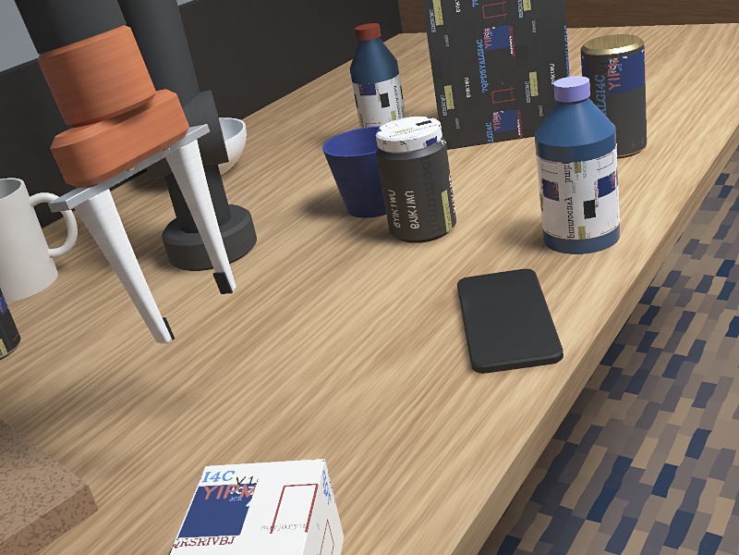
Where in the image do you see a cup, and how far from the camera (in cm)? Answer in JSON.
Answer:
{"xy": [357, 171], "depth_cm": 91.1}

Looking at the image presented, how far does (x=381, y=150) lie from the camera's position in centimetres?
84.4

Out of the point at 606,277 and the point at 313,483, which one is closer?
the point at 313,483

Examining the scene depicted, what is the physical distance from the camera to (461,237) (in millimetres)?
866

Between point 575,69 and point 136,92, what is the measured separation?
0.905 meters

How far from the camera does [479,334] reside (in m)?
0.689

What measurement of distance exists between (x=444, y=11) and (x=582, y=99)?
1.045 ft

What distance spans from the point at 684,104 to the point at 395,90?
14.00 inches

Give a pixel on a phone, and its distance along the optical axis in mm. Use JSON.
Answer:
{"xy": [507, 322], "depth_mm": 697}

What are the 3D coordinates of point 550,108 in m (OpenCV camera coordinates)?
(0.217, -0.203, 1.060)

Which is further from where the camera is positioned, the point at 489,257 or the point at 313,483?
the point at 489,257

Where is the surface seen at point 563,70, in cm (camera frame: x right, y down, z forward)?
(22.8, -24.3, 103.9)

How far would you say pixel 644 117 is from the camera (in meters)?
0.961

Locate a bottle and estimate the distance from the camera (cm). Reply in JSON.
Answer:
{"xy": [577, 172], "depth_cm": 75.7}

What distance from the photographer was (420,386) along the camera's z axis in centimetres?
65.5

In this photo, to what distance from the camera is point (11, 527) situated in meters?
0.554

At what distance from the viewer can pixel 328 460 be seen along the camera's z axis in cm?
59.7

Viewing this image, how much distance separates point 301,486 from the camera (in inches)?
19.04

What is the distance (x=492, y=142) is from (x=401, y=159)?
29.0cm

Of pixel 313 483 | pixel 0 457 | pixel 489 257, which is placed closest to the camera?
pixel 313 483
